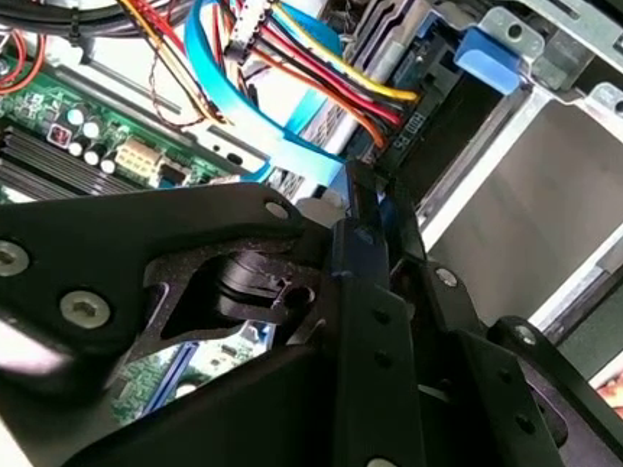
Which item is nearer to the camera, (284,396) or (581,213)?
(284,396)

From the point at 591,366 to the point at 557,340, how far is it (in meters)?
0.015

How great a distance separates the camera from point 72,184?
12.32 inches

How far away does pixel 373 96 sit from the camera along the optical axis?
0.149 meters

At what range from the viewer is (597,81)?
14.4cm

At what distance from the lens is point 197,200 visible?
103 mm

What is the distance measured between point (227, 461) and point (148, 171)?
0.842ft

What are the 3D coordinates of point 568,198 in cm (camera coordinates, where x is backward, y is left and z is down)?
(-21.5, -9.8, -1.3)

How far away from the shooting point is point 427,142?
0.158 metres

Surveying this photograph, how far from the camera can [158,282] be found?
8.9cm

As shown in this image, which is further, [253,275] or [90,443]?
[253,275]

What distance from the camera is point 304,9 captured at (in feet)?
0.926

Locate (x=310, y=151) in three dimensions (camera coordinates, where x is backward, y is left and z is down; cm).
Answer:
(-15.9, 0.0, -2.3)

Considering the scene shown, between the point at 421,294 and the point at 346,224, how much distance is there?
22 mm

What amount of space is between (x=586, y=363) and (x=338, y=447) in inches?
5.16

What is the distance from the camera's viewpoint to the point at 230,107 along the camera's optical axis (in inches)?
5.83

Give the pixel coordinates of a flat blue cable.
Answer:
[286,145]
